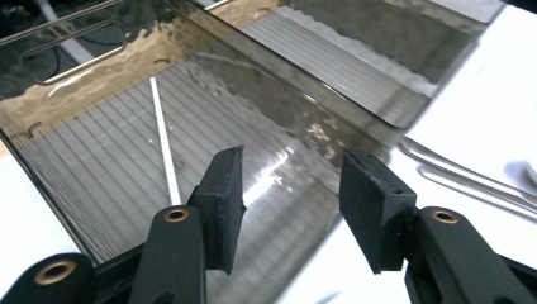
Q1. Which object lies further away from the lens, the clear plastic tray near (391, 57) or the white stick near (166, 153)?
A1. clear plastic tray

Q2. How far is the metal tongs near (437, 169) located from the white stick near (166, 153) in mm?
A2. 248

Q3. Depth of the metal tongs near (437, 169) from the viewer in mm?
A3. 254

